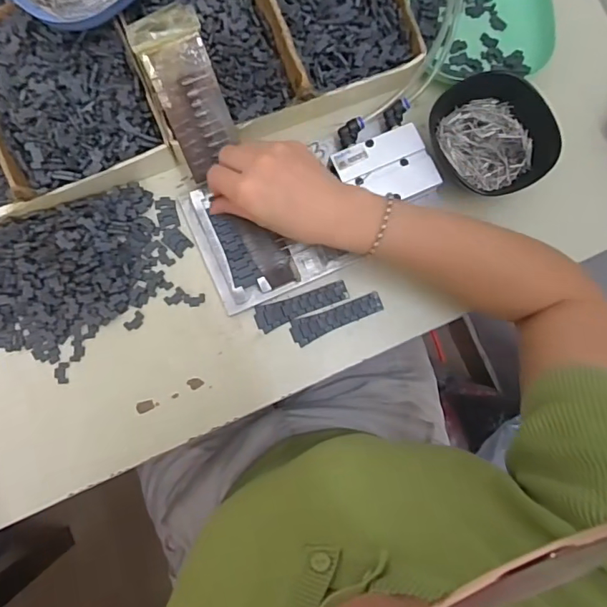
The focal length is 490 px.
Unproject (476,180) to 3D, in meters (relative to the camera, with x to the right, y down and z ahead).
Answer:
(0.156, -0.111, 0.439)

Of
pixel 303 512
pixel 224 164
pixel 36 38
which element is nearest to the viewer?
pixel 303 512

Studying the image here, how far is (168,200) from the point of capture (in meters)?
0.443

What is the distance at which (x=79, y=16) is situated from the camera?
0.409 m

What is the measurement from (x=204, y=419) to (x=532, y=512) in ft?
0.854

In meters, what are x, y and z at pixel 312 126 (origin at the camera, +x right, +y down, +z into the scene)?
(0.008, -0.168, 0.464)

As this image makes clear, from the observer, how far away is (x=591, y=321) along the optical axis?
0.355 meters

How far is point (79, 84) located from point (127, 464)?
0.322m

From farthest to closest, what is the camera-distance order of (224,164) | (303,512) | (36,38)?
(36,38) → (224,164) → (303,512)

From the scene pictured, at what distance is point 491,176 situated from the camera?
0.440 metres

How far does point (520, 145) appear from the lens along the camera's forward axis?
450mm

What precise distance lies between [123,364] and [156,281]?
77 millimetres

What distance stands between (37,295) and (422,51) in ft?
1.291

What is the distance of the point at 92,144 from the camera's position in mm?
414

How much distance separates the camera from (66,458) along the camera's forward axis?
16.03 inches

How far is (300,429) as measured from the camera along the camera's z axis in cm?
54.3

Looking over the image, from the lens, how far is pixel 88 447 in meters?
0.410

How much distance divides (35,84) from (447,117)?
356 mm

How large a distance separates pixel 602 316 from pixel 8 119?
47.9 centimetres

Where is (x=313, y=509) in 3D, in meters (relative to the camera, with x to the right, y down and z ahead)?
(0.007, 0.145, 0.344)

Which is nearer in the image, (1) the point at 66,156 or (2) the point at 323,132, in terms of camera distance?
(1) the point at 66,156

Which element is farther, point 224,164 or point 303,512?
point 224,164
